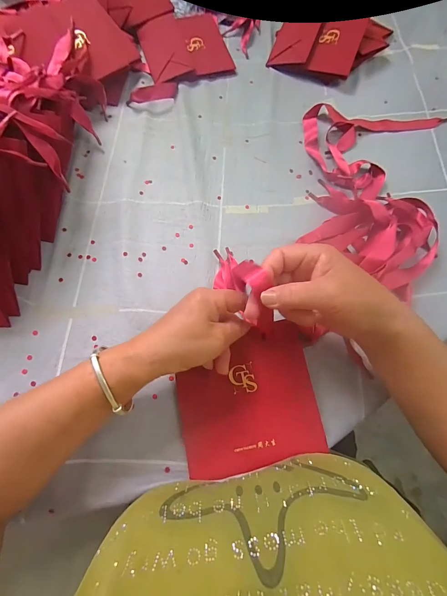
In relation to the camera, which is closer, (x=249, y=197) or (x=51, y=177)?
(x=51, y=177)

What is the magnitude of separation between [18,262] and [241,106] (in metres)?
0.399

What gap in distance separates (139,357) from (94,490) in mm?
147

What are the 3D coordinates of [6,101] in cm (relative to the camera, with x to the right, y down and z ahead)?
(-23.9, -21.6, 30.8)

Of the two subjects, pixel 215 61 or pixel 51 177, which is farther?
pixel 215 61

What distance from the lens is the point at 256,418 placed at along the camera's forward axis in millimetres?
288

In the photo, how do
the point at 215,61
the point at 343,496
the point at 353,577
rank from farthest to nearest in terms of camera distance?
the point at 215,61
the point at 343,496
the point at 353,577

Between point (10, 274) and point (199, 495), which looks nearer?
point (199, 495)

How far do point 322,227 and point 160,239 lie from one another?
214 mm

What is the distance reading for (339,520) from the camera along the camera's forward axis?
0.196 meters

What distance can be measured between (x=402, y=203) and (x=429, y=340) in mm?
239

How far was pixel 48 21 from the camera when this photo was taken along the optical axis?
1.401 ft

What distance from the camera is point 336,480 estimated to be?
0.220 metres

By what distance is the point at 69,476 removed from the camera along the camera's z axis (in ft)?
0.879

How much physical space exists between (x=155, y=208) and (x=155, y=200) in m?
0.014

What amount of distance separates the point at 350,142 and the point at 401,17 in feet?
1.379

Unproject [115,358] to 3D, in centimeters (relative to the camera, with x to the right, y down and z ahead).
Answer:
(-8.8, 5.0, 22.8)

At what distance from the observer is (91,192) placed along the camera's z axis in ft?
1.262

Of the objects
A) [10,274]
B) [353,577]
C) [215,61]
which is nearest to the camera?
[353,577]

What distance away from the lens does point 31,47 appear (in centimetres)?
42.5

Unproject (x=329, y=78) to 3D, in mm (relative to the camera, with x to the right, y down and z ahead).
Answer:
(181, -375, 479)

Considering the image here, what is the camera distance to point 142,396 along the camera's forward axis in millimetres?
296

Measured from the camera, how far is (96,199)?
0.379 metres
